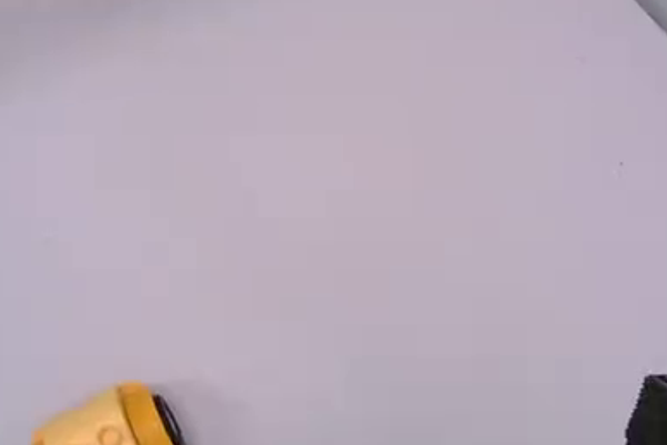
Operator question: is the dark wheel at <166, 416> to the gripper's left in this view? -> yep
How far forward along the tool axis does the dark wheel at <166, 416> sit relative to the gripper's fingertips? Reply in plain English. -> Estimated 5.7 inches.
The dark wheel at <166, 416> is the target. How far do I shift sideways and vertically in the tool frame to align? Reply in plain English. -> Shift 2.5 inches left and 5.9 inches down.
